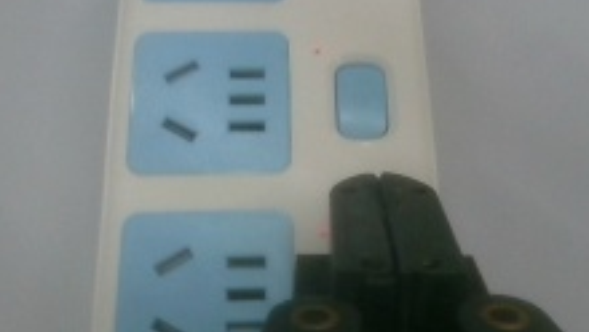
[request] What distance is pixel (x=309, y=84) from the camera at?
[reply] 5.2 inches
[request] Estimate how far from the lens pixel (x=424, y=68) is.
[reply] 5.3 inches
[request] I want to know how far pixel (x=510, y=81) is from the camera.
[reply] 6.5 inches
[request] What's the camera depth reading for pixel (x=392, y=57)?
[reply] 5.3 inches
[request] Check if pixel (x=76, y=317) is closer to camera than pixel (x=145, y=242). Answer yes or no.
[reply] no
[request] What's the camera's distance to pixel (x=333, y=153)?
[reply] 5.0 inches
